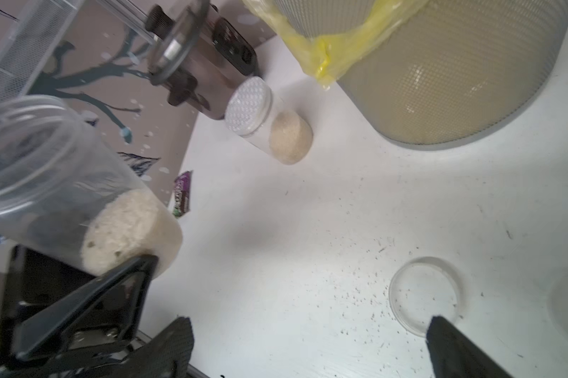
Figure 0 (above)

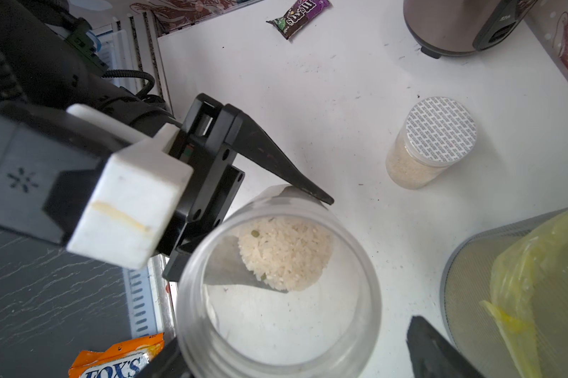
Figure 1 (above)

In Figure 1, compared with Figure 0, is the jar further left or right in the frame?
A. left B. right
B
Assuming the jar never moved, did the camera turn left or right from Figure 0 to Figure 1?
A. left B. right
A
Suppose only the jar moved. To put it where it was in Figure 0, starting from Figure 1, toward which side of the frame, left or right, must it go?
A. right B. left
B
